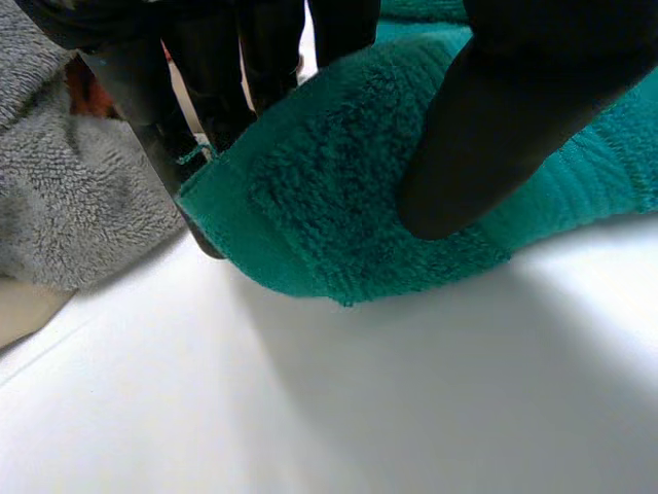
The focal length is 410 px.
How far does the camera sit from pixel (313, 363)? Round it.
About 17 cm from the camera.
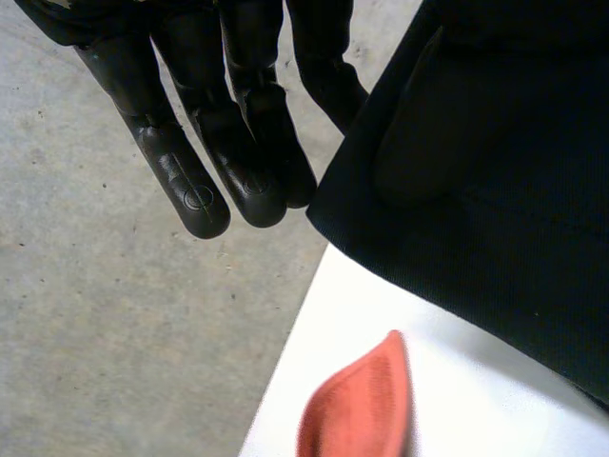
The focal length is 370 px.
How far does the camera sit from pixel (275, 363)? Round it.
About 56 cm from the camera.
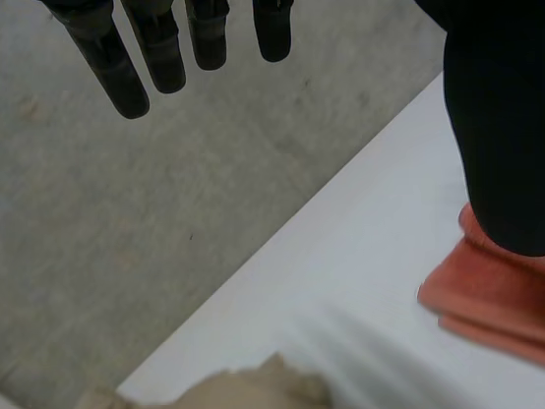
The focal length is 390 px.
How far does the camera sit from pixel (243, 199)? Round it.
About 69 cm from the camera.
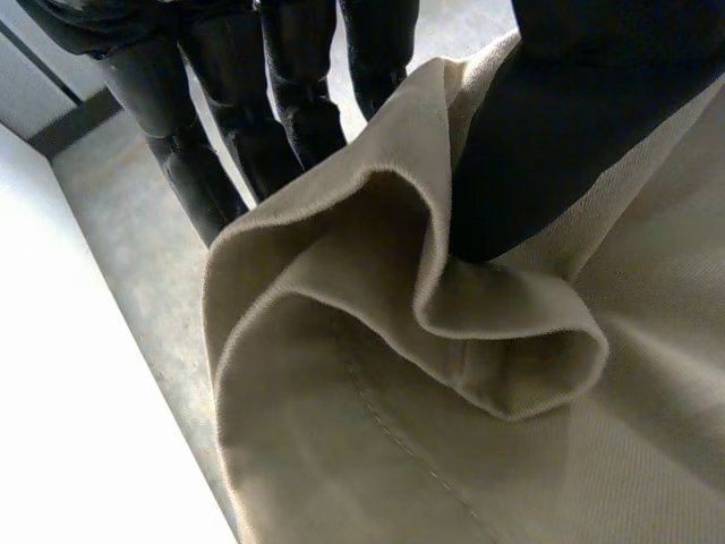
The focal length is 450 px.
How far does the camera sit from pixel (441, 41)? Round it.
About 109 cm from the camera.
